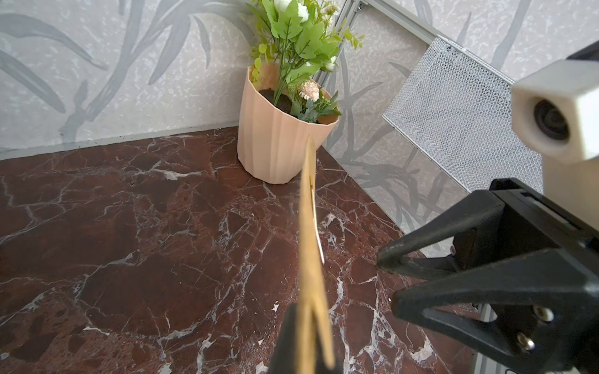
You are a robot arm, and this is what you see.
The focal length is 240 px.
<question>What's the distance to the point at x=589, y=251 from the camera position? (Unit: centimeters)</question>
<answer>Around 10.6 centimeters.</answer>
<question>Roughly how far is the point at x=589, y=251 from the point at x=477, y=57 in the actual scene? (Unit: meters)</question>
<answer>Around 0.508 meters.</answer>
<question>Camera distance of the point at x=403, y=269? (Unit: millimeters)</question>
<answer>Around 158 millimeters.</answer>
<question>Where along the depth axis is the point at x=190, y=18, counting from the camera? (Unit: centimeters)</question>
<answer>Around 42.9 centimeters.</answer>
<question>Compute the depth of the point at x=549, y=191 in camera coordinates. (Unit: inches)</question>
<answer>Around 5.4 inches.</answer>
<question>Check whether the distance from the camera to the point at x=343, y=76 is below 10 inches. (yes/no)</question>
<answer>No.</answer>
